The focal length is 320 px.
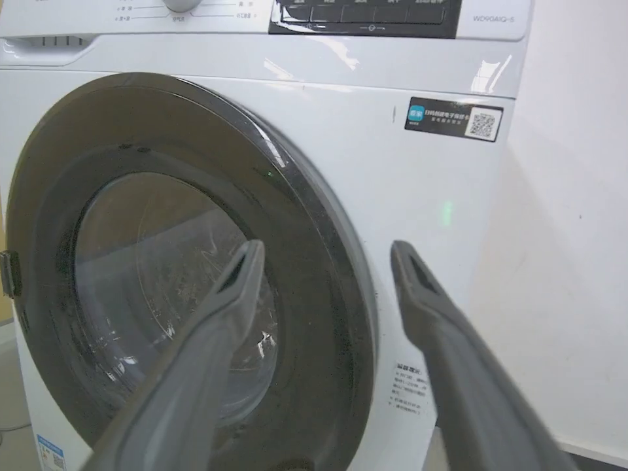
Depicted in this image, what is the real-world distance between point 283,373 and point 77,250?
31.9 cm

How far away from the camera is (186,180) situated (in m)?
0.311

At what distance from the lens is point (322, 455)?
28.6 centimetres

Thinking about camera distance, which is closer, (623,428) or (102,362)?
(102,362)

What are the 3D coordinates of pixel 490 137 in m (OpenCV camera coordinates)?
(0.128, -0.071, 0.225)

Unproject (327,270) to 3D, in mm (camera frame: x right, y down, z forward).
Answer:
(10, 28, 257)

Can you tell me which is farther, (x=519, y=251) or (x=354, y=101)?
(x=519, y=251)

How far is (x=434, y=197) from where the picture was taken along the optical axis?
251mm

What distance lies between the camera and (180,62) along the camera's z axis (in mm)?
291

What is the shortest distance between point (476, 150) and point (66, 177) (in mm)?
421

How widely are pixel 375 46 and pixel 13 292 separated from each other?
0.528m

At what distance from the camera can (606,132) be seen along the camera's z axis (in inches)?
23.00

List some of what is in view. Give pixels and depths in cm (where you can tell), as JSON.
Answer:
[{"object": "door", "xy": [152, 261], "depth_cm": 42.8}, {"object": "control panel", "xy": [362, 14]}, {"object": "white wall", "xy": [623, 229], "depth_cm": 61.8}, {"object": "black label", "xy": [455, 119], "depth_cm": 23.0}]

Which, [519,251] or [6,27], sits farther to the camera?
[519,251]

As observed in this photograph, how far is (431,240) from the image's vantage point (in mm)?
260

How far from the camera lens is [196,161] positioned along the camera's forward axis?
285 millimetres

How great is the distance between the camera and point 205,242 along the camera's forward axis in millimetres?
389

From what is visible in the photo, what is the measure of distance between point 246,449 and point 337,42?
40.1 cm
